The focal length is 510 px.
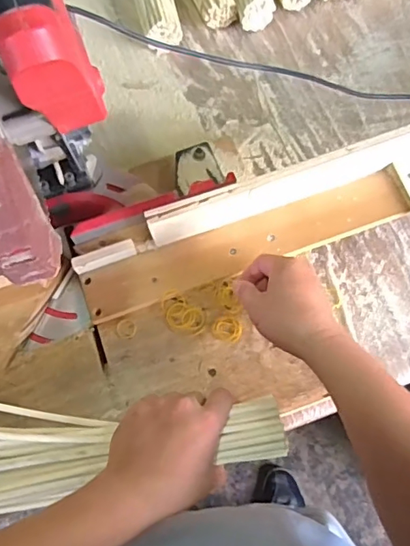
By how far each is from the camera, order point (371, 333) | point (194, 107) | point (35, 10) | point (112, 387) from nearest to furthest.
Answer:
point (35, 10), point (112, 387), point (371, 333), point (194, 107)

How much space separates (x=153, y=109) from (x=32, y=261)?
51.8 cm

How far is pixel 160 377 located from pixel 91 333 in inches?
3.77

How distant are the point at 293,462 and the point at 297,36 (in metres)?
1.020

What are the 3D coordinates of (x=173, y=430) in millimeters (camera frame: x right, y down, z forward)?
(-26, 132, 420)

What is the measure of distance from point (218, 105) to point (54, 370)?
493mm

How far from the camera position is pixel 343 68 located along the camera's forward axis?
2.763ft

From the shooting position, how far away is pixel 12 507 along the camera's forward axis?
442 millimetres

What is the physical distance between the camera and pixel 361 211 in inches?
23.72

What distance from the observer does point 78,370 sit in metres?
0.562

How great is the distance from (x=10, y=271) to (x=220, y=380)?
0.261m

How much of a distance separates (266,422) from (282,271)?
0.143 meters

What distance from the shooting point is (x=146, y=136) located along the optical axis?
81.5 centimetres

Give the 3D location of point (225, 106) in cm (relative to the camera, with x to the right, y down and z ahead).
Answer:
(3.2, -26.0, 82.6)

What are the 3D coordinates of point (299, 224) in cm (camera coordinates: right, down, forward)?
(10.9, -5.5, 60.0)

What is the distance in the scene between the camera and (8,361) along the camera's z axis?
572 mm

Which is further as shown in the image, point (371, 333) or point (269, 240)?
point (371, 333)

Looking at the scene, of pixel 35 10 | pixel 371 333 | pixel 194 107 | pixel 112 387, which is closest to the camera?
pixel 35 10

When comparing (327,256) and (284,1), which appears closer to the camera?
(327,256)

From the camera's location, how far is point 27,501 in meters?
0.441

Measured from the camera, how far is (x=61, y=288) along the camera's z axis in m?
0.614

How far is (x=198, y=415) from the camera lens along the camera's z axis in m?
0.433

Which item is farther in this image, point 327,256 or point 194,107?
point 194,107
